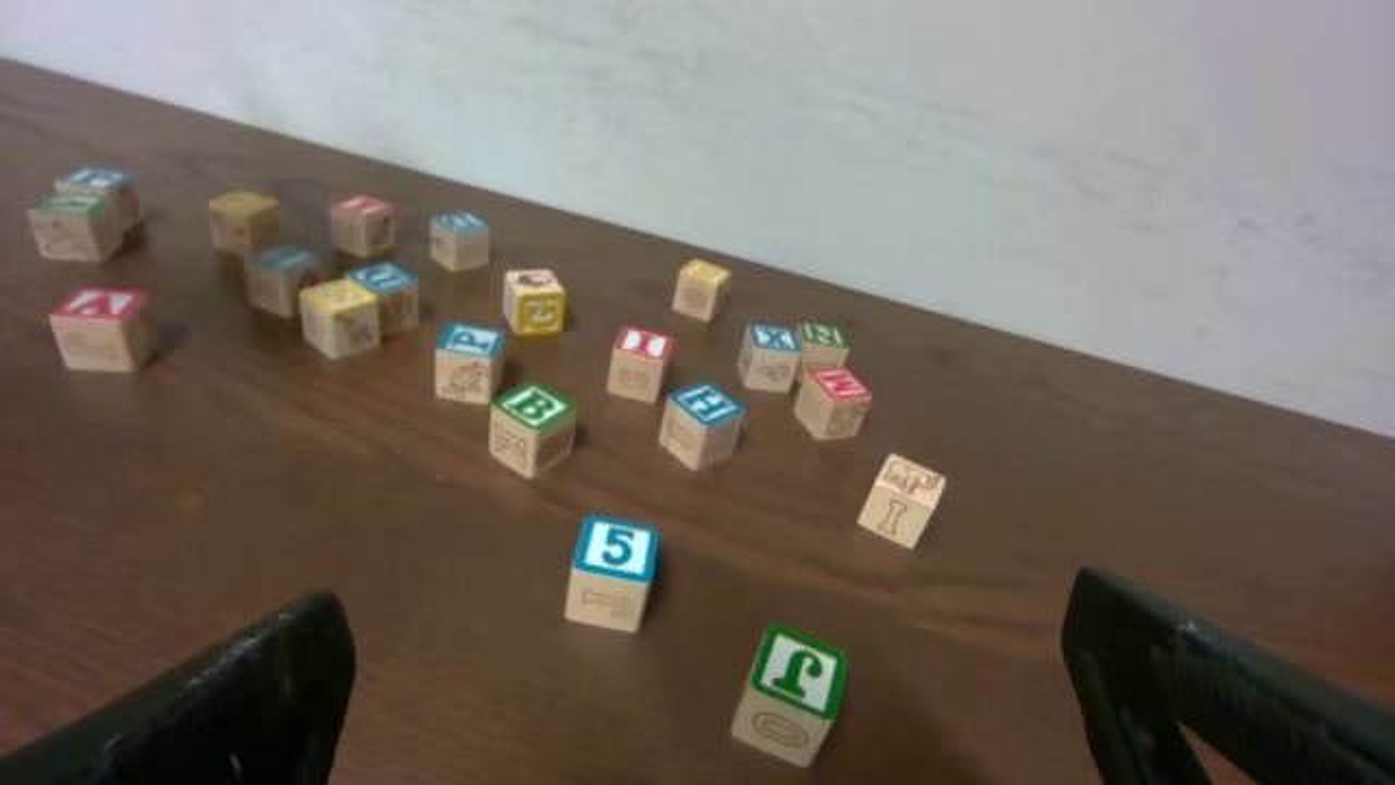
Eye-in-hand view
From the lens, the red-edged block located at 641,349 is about 398 millimeters away.
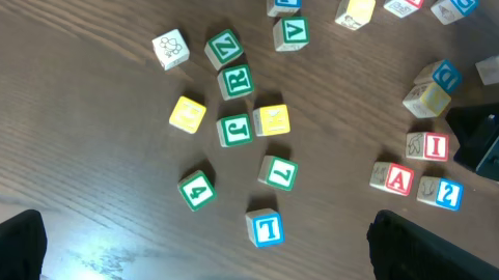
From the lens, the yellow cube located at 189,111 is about 351 millimeters away.
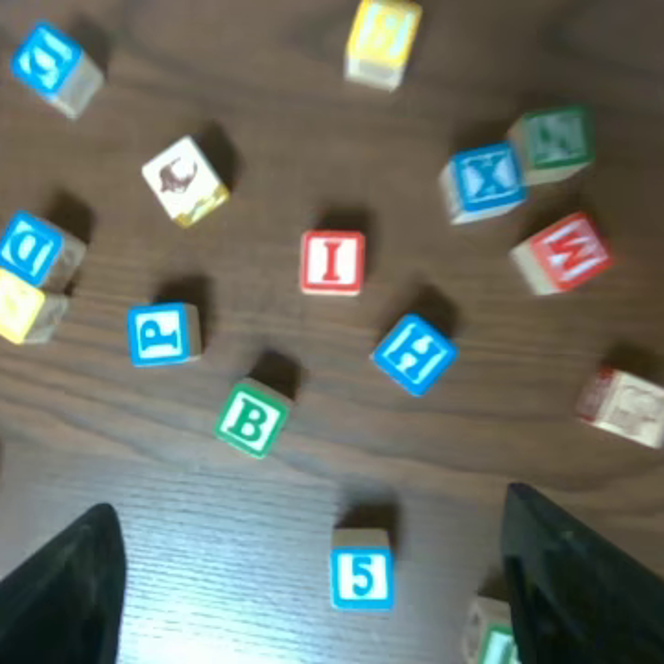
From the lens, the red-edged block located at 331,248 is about 296 millimeters away.
